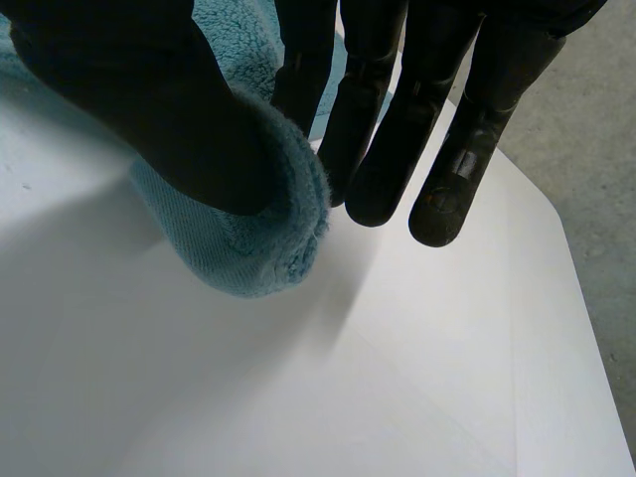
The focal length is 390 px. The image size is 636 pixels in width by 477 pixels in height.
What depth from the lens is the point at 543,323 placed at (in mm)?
309

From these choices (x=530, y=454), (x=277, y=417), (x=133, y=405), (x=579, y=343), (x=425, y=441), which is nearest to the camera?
(x=133, y=405)

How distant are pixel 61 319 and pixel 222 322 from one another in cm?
4.8

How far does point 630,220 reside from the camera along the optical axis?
0.60m

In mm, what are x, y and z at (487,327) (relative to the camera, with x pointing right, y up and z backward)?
(109, -58, -245)

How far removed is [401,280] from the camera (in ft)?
0.71

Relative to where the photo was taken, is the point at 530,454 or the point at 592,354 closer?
the point at 530,454

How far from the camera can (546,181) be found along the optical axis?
619mm

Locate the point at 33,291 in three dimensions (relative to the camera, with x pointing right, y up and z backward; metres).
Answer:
(-0.076, -0.015, -0.105)

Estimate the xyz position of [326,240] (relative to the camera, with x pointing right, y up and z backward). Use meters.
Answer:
(0.006, -0.003, -0.197)

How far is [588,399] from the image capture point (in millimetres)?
287

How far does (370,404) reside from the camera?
15.1cm

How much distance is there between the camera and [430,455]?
155mm

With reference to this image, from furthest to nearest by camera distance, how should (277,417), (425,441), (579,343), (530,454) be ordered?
(579,343)
(530,454)
(425,441)
(277,417)

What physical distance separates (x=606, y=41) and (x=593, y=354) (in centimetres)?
41.8

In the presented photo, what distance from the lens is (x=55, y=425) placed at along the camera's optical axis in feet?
0.30

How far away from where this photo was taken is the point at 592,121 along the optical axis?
55.8cm

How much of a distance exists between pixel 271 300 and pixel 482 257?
21.1 centimetres

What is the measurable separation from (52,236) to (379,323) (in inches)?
5.26

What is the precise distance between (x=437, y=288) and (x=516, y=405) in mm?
76

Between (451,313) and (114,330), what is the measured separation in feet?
0.59

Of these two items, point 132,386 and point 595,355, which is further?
point 595,355

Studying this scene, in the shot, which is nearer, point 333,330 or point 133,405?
point 133,405
